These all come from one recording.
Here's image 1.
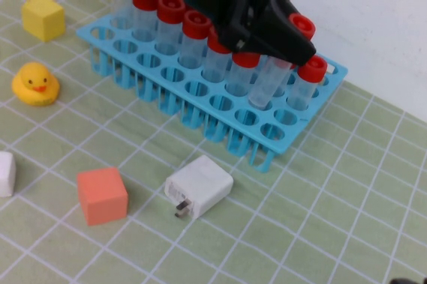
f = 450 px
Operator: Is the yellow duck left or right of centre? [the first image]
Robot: left
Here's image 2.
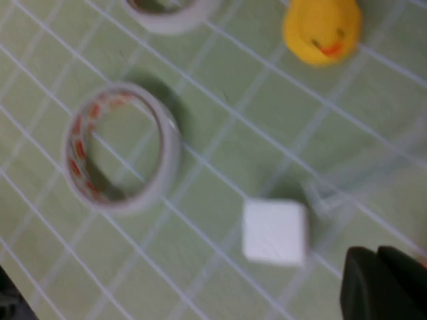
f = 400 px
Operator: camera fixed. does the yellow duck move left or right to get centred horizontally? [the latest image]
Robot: left
